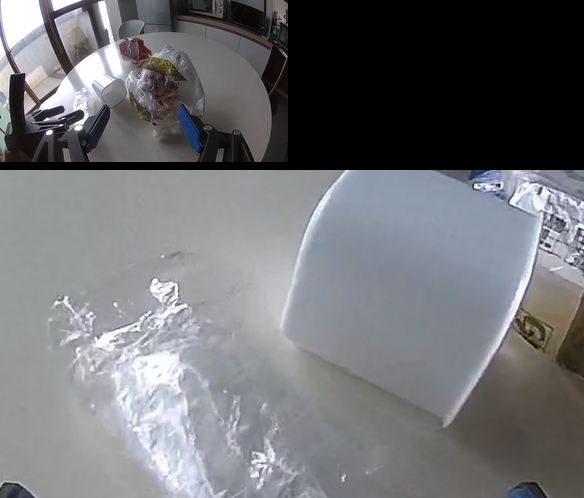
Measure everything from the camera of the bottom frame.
0.1 m wide hole, the white bin @ [404, 292] pass or not
Yes.
Estimate the camera's range to the white bin @ [404, 292].
0.168 m.
